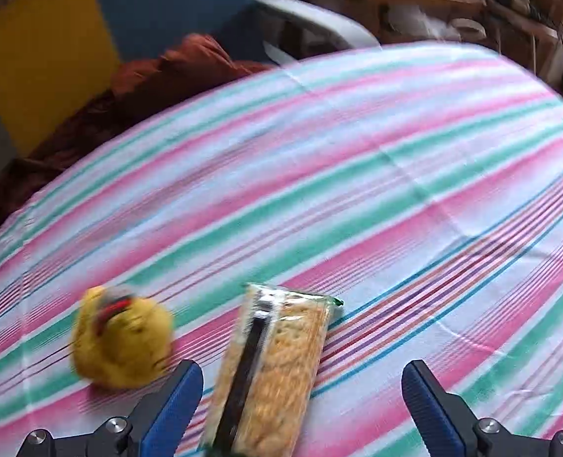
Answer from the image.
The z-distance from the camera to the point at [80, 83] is 60.0 centimeters.
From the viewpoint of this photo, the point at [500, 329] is 14.7 centimeters away.
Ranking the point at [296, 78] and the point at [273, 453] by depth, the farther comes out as the point at [296, 78].
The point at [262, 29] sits 71.5 centimeters from the camera.
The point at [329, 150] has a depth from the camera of 24.7 centimeters.
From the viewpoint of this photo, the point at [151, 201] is 24.2 centimeters away.
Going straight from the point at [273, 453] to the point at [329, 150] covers 22.0 centimeters.
